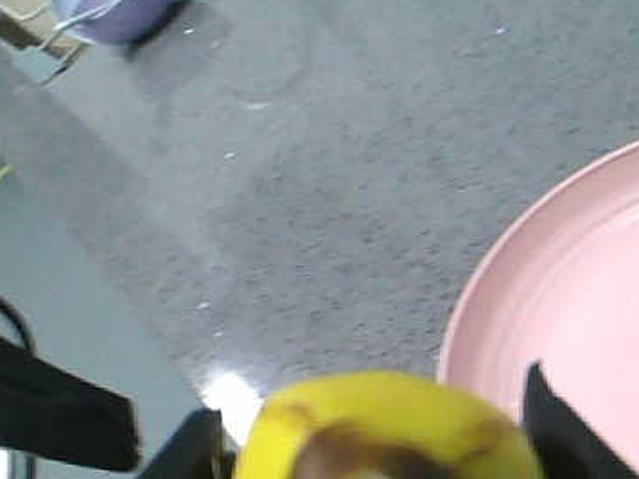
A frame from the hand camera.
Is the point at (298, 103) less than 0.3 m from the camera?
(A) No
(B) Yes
A
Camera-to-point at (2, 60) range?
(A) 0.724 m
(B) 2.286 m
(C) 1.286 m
C
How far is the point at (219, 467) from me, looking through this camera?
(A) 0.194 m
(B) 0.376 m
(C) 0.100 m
C
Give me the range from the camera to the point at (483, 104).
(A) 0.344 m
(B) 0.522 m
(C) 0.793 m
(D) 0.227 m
B
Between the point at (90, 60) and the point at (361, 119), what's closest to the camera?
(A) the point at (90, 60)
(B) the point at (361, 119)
B
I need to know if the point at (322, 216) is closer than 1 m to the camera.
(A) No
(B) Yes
B
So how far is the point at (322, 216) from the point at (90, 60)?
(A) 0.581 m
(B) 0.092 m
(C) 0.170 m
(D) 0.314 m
A
